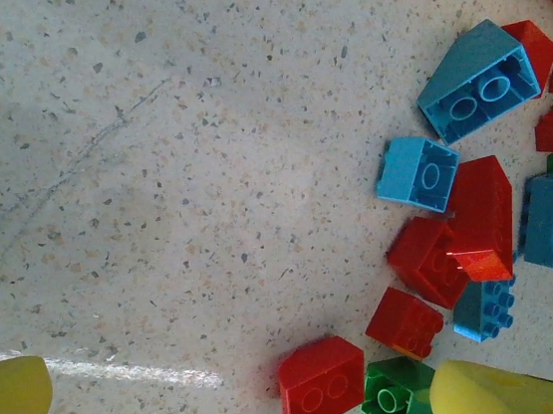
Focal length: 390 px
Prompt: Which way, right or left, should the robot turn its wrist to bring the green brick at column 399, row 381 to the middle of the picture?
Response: right

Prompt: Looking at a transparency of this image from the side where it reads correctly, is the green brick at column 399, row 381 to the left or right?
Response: right

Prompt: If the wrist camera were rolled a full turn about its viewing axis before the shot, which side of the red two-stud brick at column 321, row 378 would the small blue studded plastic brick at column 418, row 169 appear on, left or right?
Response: right

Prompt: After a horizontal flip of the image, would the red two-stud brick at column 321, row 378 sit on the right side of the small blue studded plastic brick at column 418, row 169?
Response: yes

